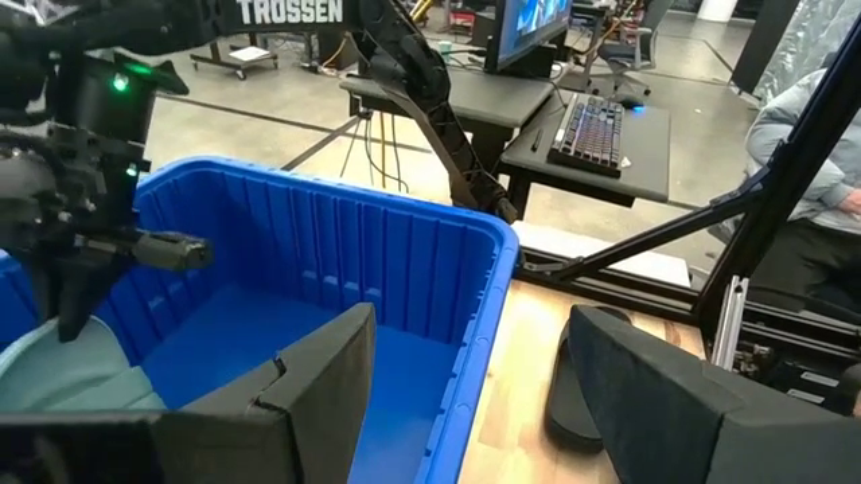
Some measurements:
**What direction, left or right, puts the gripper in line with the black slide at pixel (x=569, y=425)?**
Right.

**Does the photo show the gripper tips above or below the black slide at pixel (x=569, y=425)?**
Above.

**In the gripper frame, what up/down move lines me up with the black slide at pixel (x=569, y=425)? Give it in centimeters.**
29.1 centimeters down.

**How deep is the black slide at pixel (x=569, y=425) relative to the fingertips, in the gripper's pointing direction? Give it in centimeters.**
28.4 centimeters.

